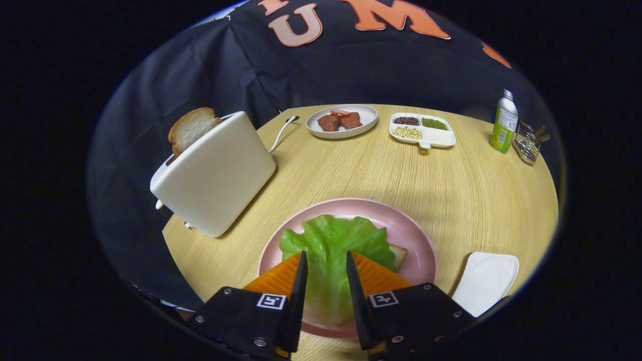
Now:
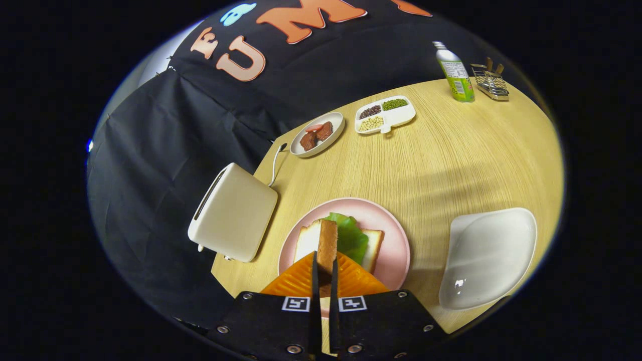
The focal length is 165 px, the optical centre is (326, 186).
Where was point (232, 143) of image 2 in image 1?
[240, 98]
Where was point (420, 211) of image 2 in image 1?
[442, 238]
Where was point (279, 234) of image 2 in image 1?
[261, 216]
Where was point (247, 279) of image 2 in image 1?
[205, 257]
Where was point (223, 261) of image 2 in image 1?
[179, 227]
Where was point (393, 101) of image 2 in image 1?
[434, 121]
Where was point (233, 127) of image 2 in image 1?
[249, 84]
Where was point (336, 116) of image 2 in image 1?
[368, 110]
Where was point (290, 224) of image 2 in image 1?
[284, 209]
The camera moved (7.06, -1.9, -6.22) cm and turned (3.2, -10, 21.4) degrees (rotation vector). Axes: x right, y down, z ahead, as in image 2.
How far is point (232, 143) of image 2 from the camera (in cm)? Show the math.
In image 1: (240, 98)
Lens distortion: too large to triangulate
Estimated depth ~ 94.5 cm
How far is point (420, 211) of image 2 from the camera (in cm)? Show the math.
In image 1: (442, 238)
Lens distortion: too large to triangulate
Estimated depth ~ 19.6 cm
